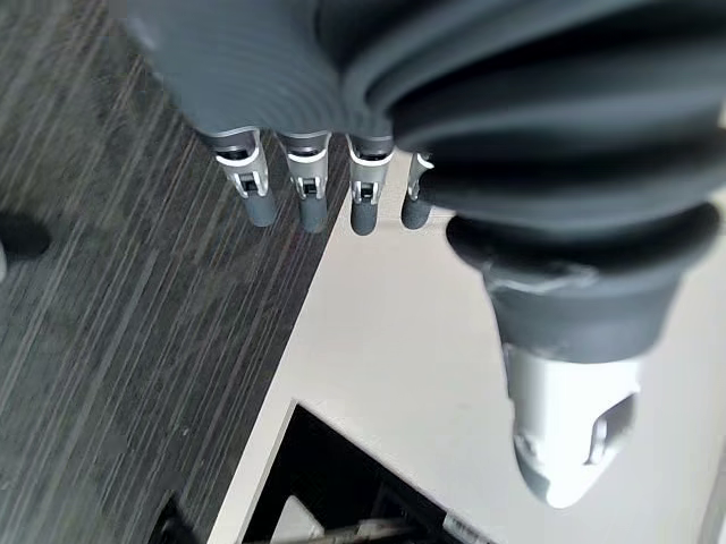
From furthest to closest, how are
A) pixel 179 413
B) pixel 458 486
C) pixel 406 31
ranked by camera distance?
1. pixel 179 413
2. pixel 458 486
3. pixel 406 31

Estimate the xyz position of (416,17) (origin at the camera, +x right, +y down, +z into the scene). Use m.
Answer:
(0.005, -0.033, 0.042)

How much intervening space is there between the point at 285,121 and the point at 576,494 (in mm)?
106

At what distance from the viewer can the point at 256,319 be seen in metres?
0.738

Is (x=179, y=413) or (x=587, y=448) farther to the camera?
(x=179, y=413)

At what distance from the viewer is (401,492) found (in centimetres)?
49.8

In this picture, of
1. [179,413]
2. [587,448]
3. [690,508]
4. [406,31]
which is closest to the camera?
[406,31]

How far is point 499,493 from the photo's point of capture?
1.353 ft

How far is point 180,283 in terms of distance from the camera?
63.2 centimetres

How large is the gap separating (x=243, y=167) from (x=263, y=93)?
0.062 metres

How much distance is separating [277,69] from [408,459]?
52.8cm

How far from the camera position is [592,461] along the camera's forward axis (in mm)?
71

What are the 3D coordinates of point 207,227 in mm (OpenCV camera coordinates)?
(-296, -120, 643)

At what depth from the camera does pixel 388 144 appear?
11.2cm

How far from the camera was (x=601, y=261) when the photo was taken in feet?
0.160

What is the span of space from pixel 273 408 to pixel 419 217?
717 millimetres

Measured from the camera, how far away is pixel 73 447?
0.572 meters

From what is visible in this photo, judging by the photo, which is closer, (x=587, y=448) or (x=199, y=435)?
(x=587, y=448)

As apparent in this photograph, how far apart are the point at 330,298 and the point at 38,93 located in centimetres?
54.3

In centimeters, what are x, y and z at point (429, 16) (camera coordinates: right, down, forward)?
(0.7, -3.3, 4.2)

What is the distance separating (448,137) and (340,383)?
24.82 inches

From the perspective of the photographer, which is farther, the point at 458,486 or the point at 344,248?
the point at 344,248

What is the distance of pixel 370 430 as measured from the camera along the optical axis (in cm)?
57.1
